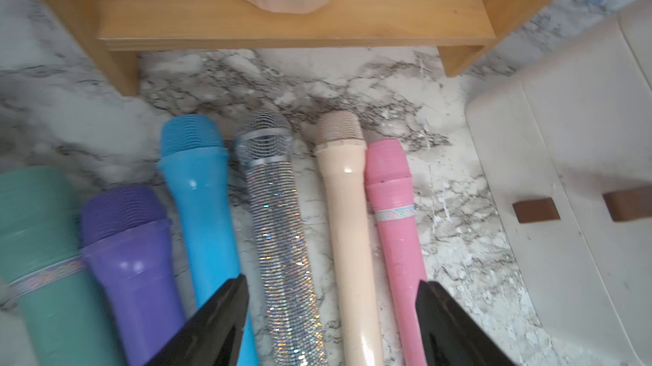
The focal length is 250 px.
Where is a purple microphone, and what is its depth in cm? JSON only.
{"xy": [130, 261], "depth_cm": 15.8}
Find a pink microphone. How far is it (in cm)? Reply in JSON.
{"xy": [394, 223], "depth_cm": 22.7}
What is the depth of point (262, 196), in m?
0.200
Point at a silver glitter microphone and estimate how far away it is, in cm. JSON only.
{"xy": [279, 230], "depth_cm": 19.6}
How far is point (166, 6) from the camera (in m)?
0.175
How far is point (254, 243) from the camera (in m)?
0.222
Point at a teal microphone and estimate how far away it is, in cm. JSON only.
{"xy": [41, 261], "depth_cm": 14.8}
